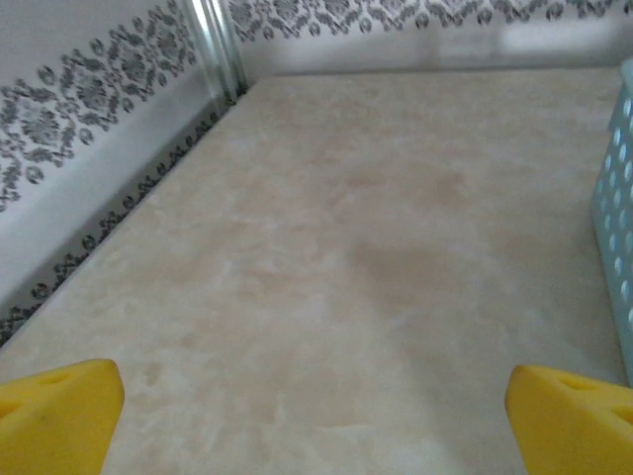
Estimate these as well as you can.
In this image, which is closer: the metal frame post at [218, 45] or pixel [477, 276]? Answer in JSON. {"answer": "pixel [477, 276]"}
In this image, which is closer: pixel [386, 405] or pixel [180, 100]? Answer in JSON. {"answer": "pixel [386, 405]"}
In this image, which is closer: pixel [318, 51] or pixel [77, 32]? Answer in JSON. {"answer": "pixel [77, 32]"}
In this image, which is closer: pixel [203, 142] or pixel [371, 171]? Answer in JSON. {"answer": "pixel [371, 171]"}
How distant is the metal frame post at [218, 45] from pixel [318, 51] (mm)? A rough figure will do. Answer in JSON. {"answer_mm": 125}
